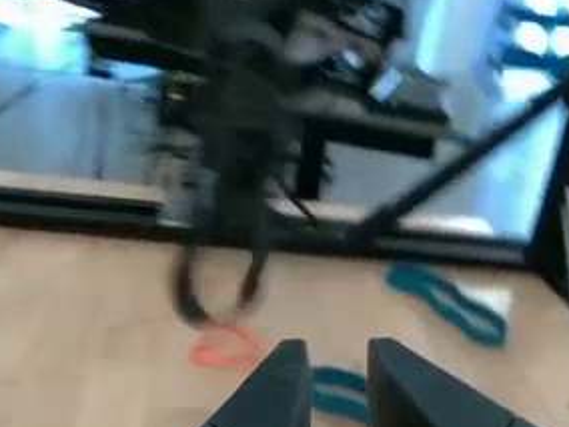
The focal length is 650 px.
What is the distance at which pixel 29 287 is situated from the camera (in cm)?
56.9

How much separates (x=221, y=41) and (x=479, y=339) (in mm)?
412

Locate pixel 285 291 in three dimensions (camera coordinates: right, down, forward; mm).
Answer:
(1, 77, 633)

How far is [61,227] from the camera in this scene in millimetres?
689

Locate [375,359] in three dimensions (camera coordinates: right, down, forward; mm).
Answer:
(14, 22, 99)

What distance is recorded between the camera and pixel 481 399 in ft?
0.26

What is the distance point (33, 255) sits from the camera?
62.9 cm

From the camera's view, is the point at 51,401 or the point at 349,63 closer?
the point at 349,63

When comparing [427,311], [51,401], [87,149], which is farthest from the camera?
[87,149]

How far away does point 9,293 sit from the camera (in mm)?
556

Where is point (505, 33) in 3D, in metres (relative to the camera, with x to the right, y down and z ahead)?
(1.564, -1.269, 4.670)

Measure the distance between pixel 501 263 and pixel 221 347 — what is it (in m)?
0.38

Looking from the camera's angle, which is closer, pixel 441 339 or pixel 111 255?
pixel 441 339

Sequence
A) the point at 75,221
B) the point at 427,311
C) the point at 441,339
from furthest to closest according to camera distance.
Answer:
the point at 75,221 > the point at 427,311 > the point at 441,339

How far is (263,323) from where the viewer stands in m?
0.57

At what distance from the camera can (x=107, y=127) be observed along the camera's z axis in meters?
3.93

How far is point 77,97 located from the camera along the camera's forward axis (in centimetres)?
467.0

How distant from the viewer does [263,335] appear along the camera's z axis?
55.0 centimetres

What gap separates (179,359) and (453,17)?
466.0cm

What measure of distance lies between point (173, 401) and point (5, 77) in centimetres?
518.8

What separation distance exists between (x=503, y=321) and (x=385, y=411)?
55.4 centimetres

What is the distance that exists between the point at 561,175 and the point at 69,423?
1.856 feet

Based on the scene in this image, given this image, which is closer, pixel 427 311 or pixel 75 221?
pixel 427 311
